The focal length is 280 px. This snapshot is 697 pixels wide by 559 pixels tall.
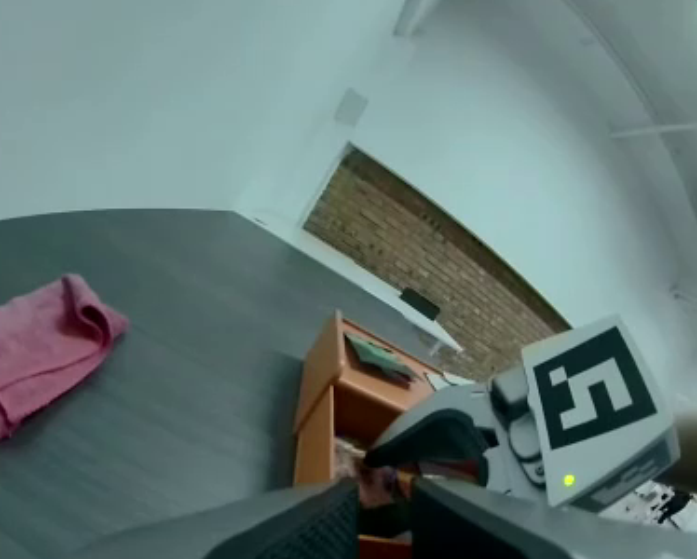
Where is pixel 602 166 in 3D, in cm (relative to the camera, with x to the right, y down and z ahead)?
(200.4, -105.0, 178.4)

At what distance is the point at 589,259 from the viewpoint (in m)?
1.948

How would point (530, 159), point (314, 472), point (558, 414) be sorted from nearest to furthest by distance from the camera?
point (558, 414) → point (314, 472) → point (530, 159)

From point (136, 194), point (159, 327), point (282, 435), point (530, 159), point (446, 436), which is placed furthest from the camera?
point (530, 159)

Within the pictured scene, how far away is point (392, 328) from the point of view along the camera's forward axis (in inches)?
31.87

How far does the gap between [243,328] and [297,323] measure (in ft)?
0.401

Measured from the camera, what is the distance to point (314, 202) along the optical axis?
74.33 inches

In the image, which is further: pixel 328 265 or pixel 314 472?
pixel 328 265

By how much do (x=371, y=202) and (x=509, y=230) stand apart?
1012mm

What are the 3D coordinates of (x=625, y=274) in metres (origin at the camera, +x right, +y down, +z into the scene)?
(2.579, -0.194, 1.982)

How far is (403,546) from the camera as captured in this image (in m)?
0.103

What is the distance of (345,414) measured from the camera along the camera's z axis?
22.4 cm

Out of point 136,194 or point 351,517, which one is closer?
point 351,517

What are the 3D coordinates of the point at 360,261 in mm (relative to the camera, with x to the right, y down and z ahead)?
(84, -128, 2033)

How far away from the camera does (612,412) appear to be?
3.13 inches

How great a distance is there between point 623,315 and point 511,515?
3.381m

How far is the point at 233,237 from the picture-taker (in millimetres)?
723

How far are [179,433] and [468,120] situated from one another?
2156 mm

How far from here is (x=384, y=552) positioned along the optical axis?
0.103 metres

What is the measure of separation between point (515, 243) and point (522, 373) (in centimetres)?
213.4

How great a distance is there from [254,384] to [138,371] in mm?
105

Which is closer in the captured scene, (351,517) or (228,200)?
(351,517)

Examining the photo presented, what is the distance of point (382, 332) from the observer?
712 mm
